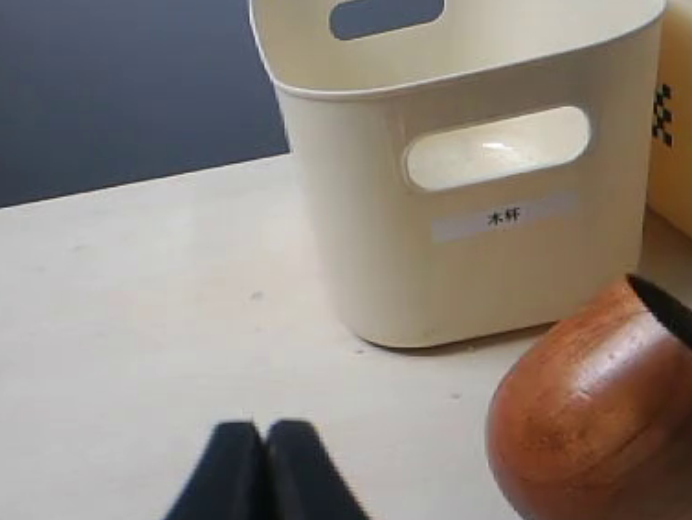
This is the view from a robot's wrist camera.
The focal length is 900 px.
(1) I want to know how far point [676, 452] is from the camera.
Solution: It's 0.289 meters away.
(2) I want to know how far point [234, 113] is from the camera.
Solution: It's 1.080 meters away.
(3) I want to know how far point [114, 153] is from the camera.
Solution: It's 1.080 meters away.
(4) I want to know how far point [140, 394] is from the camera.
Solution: It's 0.484 meters away.
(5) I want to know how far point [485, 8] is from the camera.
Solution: It's 0.634 meters away.
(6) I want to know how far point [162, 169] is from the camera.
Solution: It's 1.101 meters away.
